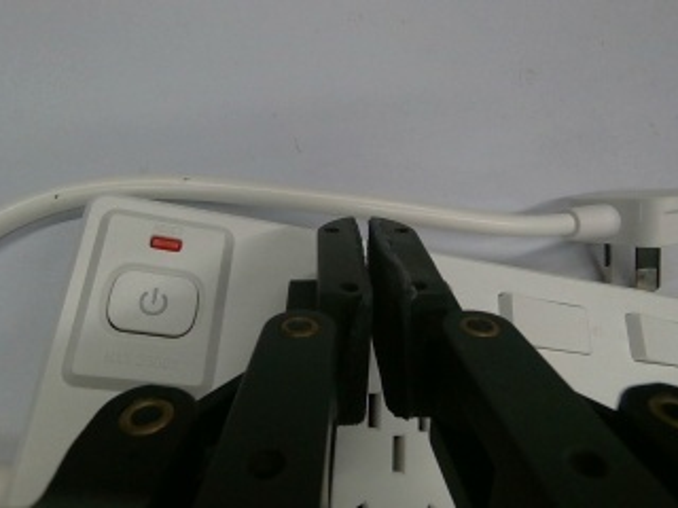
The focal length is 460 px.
**Question:** Find the distance between the power button at column 155, row 303 and the camera. Answer in a sentence.
**Answer:** Its depth is about 9.8 cm.

**Question:** What's the distance from my viewpoint to the plug at column 657, row 212? Answer in a sentence.
**Answer:** The plug at column 657, row 212 sits about 14.2 cm away.

**Question:** Estimate the distance that separates the spot at column 433, row 278 and the power button at column 155, row 303. Tell me briefly.
**Answer:** roughly 5.8 cm

**Question:** depth from camera for the spot at column 420, row 255
Tell me briefly.
**Answer:** Roughly 8.9 cm from the viewpoint.

**Question:** Which lies at the greater depth: the white power strip at column 202, row 350 or the spot at column 189, row 187? Answer in a sentence.
**Answer:** The spot at column 189, row 187, it's more distant.

**Question:** what depth is the spot at column 181, row 312 at
Tell me briefly.
**Answer:** Looks like 9.9 cm.

**Question:** What's the depth of the spot at column 253, row 161 in this frame? Tell me briefly.
**Answer:** Roughly 14.6 cm from the viewpoint.

